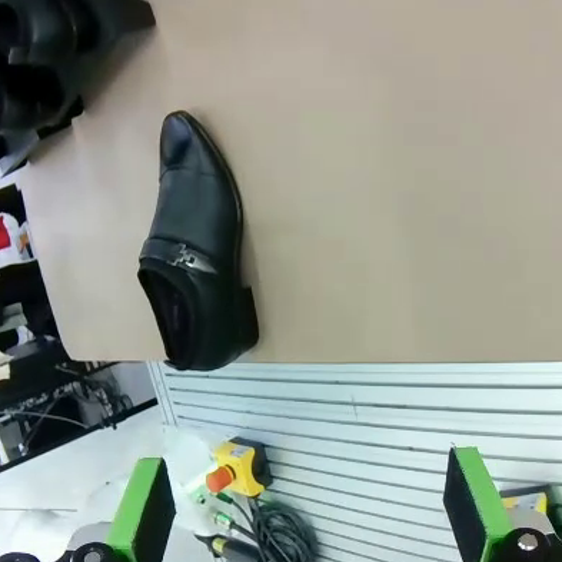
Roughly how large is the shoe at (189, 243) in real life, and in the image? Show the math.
Real size ~ 27.0 cm
Opposite edges: (172, 114), (207, 369)
Size in pixels = sqrt((207 - 172)**2 + (369 - 114)**2) = 257 px
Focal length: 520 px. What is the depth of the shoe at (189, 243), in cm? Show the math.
Distance = focal length * real size / size in pixels = 520 * 27.0 / 257 = 54.6 cm
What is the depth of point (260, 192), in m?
0.503
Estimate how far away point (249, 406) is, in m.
0.853
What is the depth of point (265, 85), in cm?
45.8
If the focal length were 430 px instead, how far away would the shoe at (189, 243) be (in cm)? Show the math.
Distance = focal length * real size / size in pixels = 430 * 27.0 / 257 = 45.2 cm
